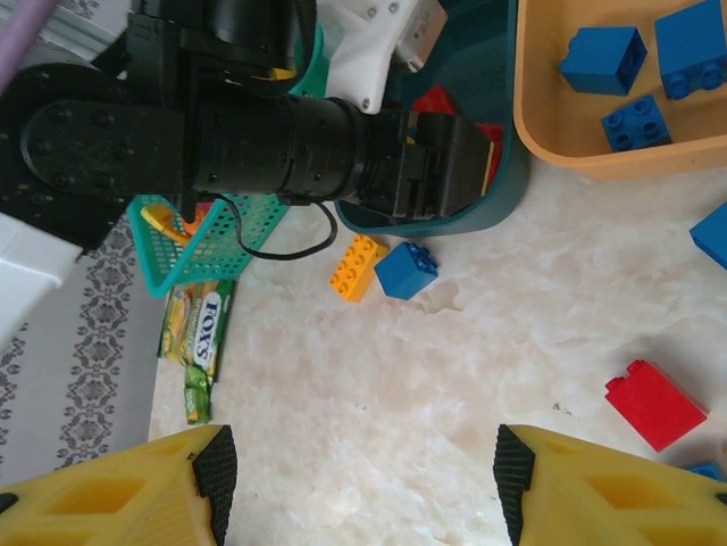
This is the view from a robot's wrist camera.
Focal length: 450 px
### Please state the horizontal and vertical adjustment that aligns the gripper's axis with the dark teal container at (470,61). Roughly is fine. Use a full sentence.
To line the gripper up with the dark teal container at (470,61) in its own frame, it should move 0.10m to the right and 0.07m up.

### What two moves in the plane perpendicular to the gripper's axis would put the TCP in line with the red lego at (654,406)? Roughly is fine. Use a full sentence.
The in-plane displacement from the gripper axis to the red lego at (654,406) amounts to 0.16m to the right and 0.10m down.

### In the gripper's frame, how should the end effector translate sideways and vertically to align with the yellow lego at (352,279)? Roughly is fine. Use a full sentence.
To line the gripper up with the yellow lego at (352,279) in its own frame, it should move 0.01m to the left and 0.11m down.

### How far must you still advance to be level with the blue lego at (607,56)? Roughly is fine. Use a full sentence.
The axial distance from the jaws to the blue lego at (607,56) is 0.26m.

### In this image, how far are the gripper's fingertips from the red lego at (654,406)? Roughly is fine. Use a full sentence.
The straight-line distance between the gripper tips and the red lego at (654,406) is 0.22m.

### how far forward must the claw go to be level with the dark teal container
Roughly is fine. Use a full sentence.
Counting only the direction the gripper points, the dark teal container is ahead of the jaw tips by 0.38m.

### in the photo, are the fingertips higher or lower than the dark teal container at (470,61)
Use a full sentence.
In the photo, the fingertips appear lower than the dark teal container at (470,61).

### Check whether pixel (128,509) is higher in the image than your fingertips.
No.

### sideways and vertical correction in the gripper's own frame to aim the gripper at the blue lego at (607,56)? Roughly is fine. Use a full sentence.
The alignment correction needed for the blue lego at (607,56) in gripper coordinates is 0.16m to the right and 0.08m up.

